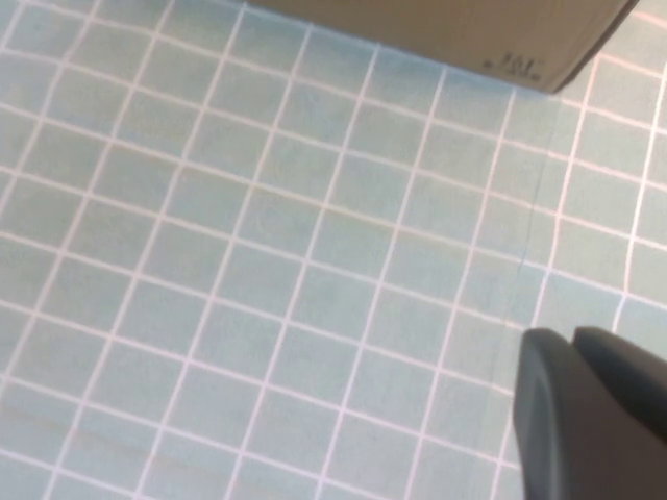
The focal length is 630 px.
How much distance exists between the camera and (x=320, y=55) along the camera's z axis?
1.429 feet

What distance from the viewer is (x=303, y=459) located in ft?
1.20

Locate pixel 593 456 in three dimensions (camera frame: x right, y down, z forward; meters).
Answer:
(0.031, 0.022, 0.074)

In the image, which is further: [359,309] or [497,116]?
[497,116]

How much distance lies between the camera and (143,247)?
396mm

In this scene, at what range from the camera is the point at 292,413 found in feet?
1.23

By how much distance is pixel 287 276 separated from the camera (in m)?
0.39

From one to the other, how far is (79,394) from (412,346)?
0.20m

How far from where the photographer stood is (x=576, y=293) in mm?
397

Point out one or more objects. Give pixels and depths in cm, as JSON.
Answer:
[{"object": "bare green gridded worktop", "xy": [262, 261], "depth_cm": 39.6}]

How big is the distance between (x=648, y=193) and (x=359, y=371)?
0.732 feet

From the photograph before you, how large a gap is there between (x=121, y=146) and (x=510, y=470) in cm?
31.3

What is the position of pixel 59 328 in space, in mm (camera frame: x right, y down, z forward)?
(-162, 39, 382)

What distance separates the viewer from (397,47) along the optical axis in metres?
0.43

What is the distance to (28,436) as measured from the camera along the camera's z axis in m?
0.36

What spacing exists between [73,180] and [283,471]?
224mm

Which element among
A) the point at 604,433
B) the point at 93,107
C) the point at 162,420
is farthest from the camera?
the point at 93,107
